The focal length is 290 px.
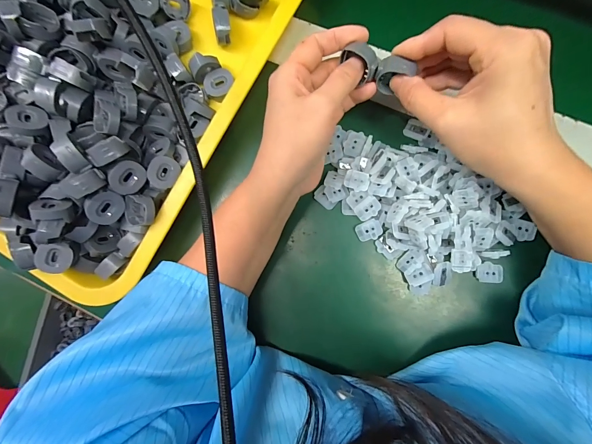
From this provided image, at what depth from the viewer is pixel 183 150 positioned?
26.7cm

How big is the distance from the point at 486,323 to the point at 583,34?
280 mm

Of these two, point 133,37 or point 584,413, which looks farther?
point 133,37

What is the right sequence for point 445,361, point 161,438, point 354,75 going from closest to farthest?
point 161,438
point 354,75
point 445,361

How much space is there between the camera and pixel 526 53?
15.5 cm

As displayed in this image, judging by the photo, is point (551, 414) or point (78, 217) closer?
point (551, 414)

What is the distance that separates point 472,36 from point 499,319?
220mm

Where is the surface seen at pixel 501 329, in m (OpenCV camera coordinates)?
(0.175, 0.092, 0.247)

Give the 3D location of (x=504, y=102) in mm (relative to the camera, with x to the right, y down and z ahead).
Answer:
(118, -67, 164)

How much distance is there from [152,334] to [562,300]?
29.3 centimetres

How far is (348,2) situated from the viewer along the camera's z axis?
33.4 cm

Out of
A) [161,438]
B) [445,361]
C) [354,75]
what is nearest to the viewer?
[161,438]

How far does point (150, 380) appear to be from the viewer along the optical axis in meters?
0.191

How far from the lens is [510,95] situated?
162 millimetres

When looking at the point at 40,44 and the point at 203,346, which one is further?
the point at 40,44

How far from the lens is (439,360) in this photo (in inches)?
9.22

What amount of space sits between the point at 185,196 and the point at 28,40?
0.581 ft

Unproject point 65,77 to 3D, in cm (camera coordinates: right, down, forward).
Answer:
(-17.6, -11.1, 22.1)

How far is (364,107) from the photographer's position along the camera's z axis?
0.880ft

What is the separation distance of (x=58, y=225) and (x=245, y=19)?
24.5 centimetres

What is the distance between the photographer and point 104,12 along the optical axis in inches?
9.29

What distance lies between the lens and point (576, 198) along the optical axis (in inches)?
6.92

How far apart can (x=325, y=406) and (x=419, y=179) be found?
0.181m
